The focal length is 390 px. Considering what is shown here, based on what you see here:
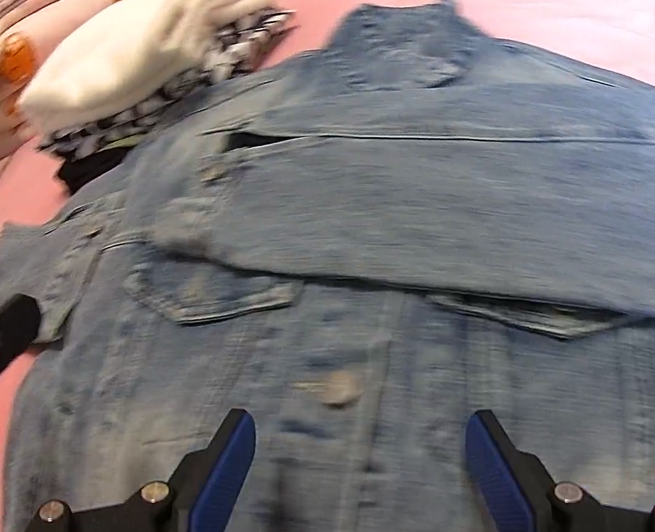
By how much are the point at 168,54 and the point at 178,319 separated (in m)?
0.250

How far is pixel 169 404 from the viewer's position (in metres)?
0.168

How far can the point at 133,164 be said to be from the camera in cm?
33.1

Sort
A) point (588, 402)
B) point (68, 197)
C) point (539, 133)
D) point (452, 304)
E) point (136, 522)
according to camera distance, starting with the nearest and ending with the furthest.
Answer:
1. point (136, 522)
2. point (588, 402)
3. point (452, 304)
4. point (539, 133)
5. point (68, 197)

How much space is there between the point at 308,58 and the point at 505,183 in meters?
0.237

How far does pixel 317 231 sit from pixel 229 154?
0.111m

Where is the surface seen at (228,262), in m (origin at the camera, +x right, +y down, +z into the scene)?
(-0.055, -0.002, 0.207)

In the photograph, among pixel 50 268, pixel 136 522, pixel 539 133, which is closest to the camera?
pixel 136 522

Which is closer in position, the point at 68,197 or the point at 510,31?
the point at 510,31

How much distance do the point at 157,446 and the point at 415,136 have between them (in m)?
0.223

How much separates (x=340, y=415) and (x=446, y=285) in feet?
0.234

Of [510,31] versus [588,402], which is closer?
[588,402]

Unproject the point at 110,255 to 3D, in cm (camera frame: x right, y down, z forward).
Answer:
(-16.0, -1.2, 25.1)

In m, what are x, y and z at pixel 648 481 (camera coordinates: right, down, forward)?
(0.112, 0.072, 0.082)

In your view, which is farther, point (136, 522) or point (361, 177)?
point (361, 177)

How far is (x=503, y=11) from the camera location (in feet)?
1.096

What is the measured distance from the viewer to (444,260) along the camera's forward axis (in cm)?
16.7

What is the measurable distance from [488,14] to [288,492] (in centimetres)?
46.8

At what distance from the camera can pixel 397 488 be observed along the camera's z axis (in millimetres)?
116

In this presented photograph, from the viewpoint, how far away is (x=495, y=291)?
15.0cm

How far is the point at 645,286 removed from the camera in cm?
12.6

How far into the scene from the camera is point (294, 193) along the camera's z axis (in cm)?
22.0

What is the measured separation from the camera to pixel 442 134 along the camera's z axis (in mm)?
219
